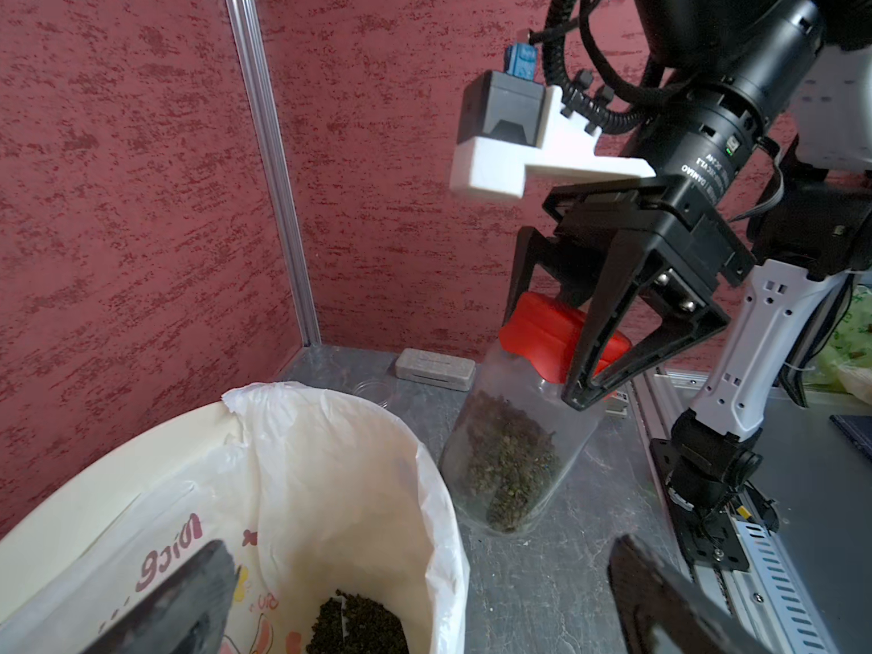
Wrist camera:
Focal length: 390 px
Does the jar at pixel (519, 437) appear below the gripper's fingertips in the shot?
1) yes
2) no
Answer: 2) no
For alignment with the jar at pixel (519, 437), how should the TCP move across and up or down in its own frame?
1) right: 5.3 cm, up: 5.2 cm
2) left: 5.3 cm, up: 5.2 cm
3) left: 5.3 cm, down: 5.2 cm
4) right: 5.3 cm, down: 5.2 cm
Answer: 4) right: 5.3 cm, down: 5.2 cm
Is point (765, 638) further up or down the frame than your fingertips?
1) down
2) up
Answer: 1) down
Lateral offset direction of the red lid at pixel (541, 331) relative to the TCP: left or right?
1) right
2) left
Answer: 1) right
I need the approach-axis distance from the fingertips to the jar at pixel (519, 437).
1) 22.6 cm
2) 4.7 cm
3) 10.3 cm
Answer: 3) 10.3 cm
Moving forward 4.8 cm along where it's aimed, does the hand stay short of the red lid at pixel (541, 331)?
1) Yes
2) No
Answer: 1) Yes
